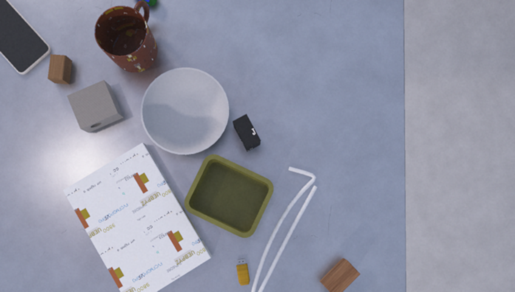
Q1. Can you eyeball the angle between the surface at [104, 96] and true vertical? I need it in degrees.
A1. 90

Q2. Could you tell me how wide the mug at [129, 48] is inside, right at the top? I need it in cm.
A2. 8

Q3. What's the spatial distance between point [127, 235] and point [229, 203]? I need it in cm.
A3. 18

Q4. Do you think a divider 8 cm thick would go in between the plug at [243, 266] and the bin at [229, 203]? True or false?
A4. False

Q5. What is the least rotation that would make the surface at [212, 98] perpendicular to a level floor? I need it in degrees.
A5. 50

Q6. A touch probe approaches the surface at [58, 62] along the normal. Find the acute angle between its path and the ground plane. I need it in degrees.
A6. 90

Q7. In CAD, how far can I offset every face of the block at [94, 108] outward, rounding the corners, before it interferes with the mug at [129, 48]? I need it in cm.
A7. 4

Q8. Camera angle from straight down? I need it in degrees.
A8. 7

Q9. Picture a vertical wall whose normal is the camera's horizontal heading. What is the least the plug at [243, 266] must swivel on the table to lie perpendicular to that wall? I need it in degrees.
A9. 13

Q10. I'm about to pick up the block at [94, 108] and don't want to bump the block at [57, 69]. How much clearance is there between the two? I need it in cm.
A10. 3

